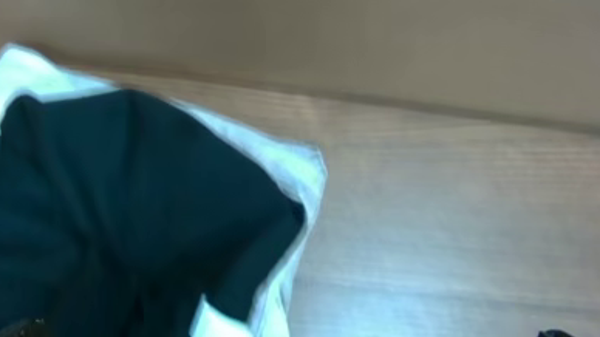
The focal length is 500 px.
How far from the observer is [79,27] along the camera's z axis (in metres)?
0.391

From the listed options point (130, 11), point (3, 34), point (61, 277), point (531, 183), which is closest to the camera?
point (61, 277)

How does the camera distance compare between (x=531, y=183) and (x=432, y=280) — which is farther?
(x=531, y=183)

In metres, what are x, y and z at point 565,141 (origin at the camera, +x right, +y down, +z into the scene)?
(0.250, -0.026, 0.475)

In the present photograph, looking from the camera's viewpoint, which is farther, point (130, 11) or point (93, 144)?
point (130, 11)

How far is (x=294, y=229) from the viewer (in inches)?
12.71

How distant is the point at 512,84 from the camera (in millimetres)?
417

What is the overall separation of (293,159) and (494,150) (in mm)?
201

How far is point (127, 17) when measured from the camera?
1.226 feet

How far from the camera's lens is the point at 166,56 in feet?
1.377

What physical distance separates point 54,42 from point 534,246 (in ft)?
1.454

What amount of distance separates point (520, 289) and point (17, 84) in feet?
1.415

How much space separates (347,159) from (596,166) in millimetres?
236

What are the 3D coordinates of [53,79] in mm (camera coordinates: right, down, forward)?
(-183, -66, 370)

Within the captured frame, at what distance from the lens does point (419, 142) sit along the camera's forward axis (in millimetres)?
459

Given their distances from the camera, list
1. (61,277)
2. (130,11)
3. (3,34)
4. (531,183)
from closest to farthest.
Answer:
(61,277), (130,11), (3,34), (531,183)

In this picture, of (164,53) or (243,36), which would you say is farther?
(164,53)

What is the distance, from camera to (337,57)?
0.400m

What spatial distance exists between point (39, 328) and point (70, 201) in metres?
0.229

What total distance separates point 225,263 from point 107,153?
98 millimetres

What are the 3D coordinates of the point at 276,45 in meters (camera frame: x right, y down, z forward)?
(-0.019, -0.096, 0.393)

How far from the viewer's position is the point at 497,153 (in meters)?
0.463

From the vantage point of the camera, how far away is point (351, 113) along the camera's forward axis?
462 mm
